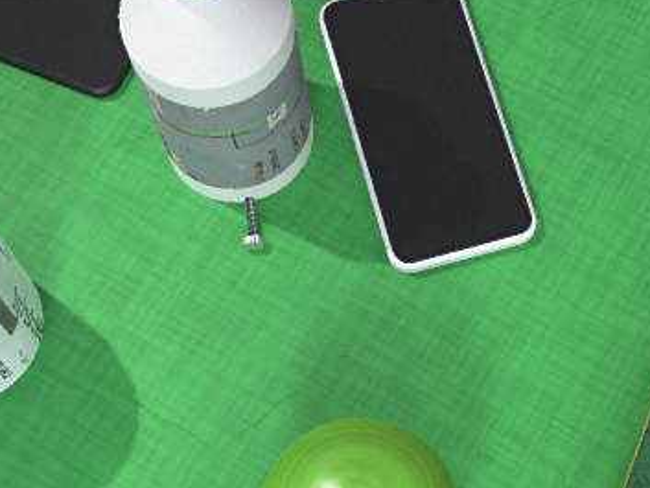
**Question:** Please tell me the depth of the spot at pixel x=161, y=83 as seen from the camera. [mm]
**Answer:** About 627 mm from the camera.

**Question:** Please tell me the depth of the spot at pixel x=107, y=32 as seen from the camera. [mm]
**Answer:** About 754 mm from the camera.

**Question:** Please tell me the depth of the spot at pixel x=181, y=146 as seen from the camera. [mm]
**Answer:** About 683 mm from the camera.

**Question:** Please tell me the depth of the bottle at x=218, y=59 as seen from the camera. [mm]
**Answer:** About 615 mm from the camera.

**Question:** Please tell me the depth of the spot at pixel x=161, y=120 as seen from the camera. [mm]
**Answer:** About 671 mm from the camera.

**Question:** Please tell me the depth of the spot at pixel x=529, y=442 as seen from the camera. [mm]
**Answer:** About 673 mm from the camera.

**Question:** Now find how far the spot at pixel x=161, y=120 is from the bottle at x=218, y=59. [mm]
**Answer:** Roughly 66 mm in a straight line.

